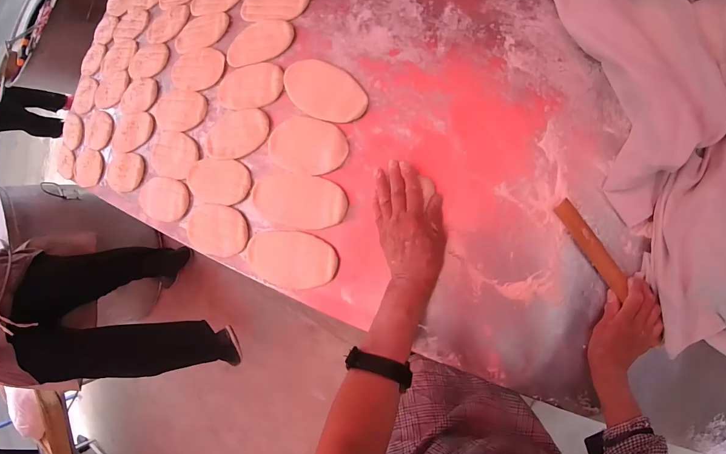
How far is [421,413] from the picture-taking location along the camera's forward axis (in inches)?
23.07

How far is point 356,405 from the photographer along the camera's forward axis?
332mm

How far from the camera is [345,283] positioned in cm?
51.5

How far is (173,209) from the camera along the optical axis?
0.617 meters

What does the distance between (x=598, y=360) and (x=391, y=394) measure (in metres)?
0.269

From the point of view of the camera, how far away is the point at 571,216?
409 millimetres

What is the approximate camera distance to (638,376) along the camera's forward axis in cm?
38.9

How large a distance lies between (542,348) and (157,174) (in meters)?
0.717

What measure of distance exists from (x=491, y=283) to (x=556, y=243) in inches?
4.02

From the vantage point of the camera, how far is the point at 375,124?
50.7 centimetres

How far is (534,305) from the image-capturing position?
0.445 meters

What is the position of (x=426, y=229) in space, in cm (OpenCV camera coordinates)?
(7.5, 0.3, 43.7)

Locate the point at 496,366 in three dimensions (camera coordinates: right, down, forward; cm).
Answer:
(17.9, 18.5, 45.1)

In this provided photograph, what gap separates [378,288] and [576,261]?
270 mm

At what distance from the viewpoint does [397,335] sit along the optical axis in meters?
0.387

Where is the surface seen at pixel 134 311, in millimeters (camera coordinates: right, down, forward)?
(-1168, 394, 1593)

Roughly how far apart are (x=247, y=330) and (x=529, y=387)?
1346mm
